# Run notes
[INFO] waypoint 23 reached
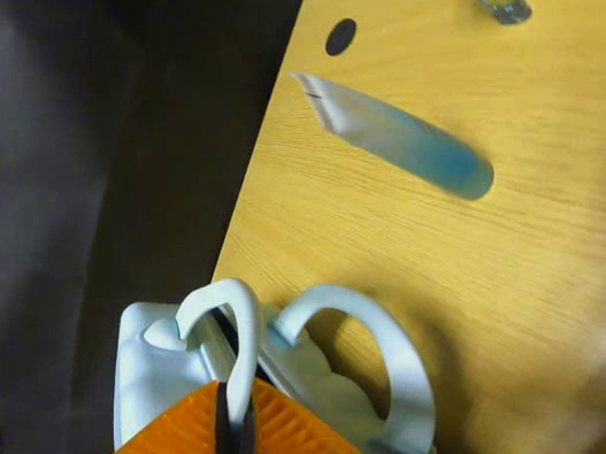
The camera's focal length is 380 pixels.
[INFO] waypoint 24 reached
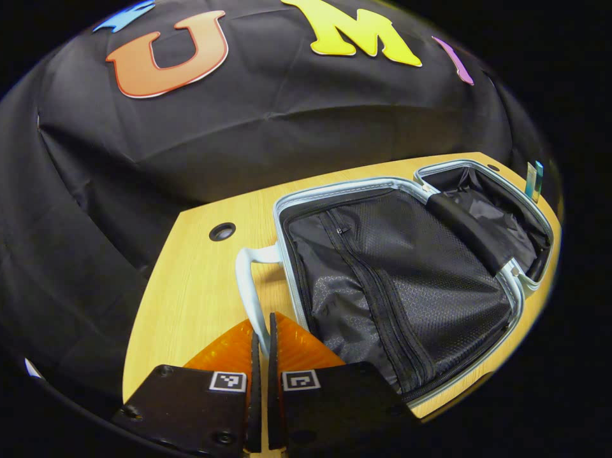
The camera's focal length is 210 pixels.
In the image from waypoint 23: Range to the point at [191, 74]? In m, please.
Roughly 0.39 metres from the viewpoint.
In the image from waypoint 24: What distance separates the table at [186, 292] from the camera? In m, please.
Roughly 0.21 metres from the viewpoint.
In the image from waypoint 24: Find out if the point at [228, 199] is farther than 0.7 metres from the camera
No
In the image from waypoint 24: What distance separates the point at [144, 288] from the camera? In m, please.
Roughly 0.39 metres.
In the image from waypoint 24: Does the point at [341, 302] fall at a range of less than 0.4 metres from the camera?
Yes
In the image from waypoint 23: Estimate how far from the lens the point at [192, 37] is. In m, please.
About 0.38 metres from the camera.
